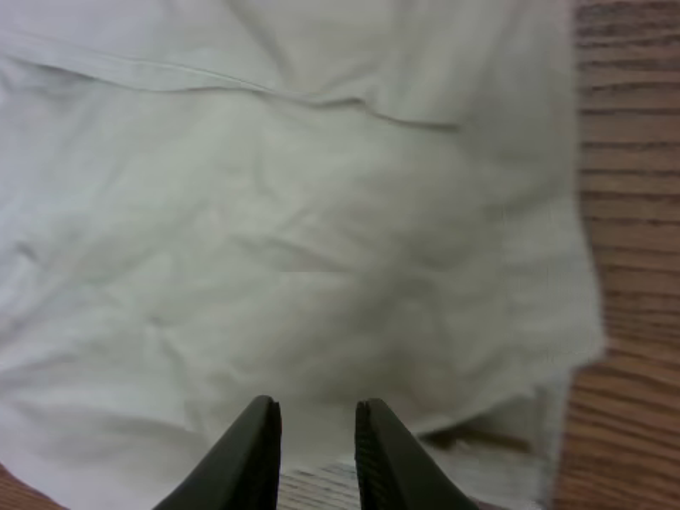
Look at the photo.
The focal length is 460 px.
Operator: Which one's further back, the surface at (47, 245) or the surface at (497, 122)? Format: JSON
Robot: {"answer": "surface at (47, 245)"}
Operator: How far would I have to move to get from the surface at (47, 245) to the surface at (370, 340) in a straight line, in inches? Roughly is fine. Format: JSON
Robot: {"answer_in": 7}
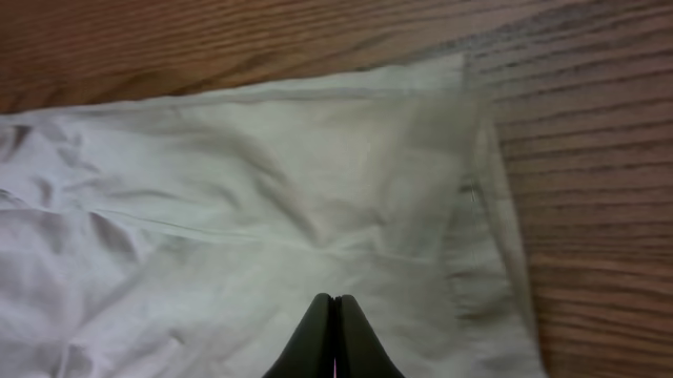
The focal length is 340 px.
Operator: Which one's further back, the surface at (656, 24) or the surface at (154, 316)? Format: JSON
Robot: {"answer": "surface at (154, 316)"}
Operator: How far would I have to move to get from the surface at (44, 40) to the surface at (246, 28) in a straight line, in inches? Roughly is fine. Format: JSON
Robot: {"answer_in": 7}
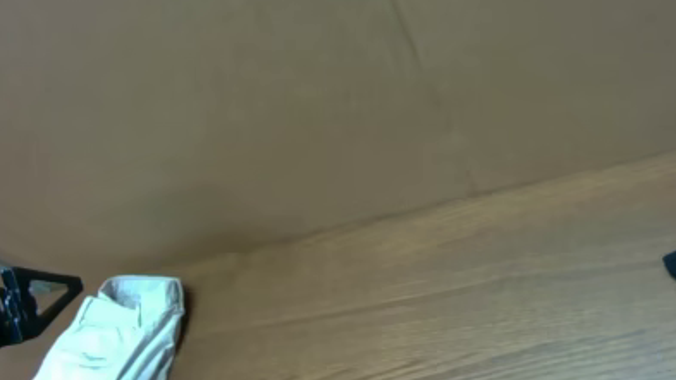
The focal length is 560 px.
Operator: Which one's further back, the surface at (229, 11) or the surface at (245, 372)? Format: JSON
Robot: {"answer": "surface at (245, 372)"}
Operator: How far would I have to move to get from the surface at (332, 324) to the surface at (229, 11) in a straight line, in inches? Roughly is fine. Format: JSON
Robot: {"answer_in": 17}
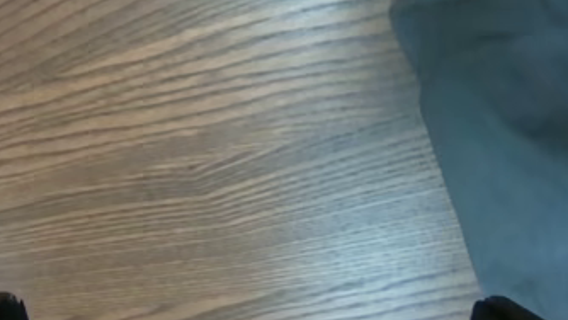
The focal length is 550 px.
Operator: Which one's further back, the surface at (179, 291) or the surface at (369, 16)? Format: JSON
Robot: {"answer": "surface at (179, 291)"}
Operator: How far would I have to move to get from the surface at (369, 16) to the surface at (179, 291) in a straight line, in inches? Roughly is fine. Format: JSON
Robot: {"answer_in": 8}
